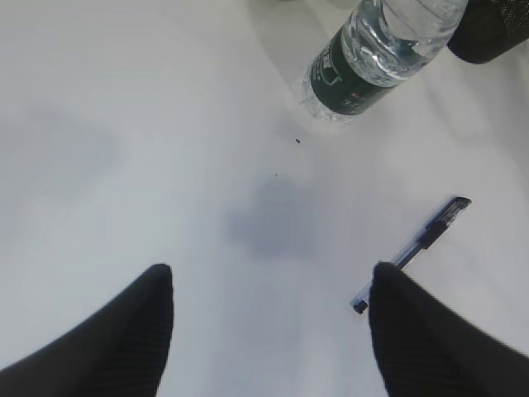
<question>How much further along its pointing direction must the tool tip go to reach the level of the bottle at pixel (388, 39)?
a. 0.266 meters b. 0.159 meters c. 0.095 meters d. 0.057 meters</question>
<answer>b.</answer>
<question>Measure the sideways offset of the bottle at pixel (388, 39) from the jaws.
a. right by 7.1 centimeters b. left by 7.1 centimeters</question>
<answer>a.</answer>
